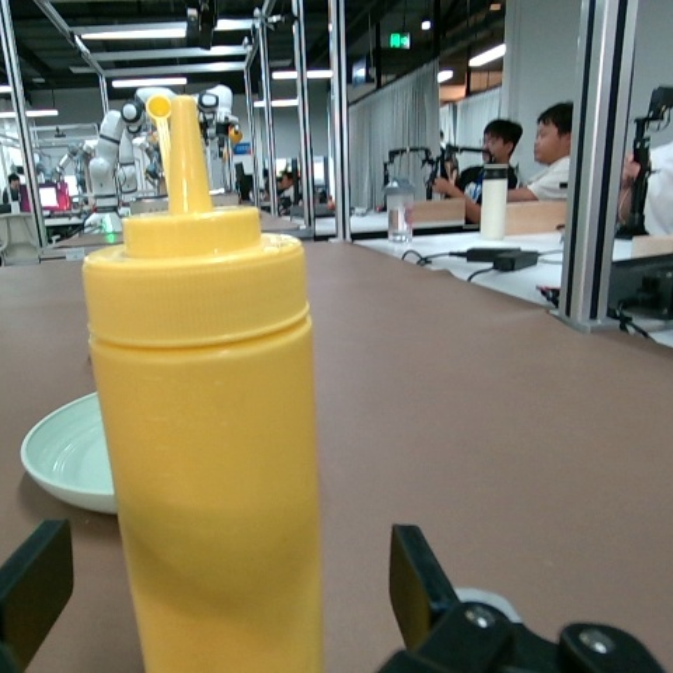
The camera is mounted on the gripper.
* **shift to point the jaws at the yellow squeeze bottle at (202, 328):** Left 6mm; up 66mm.
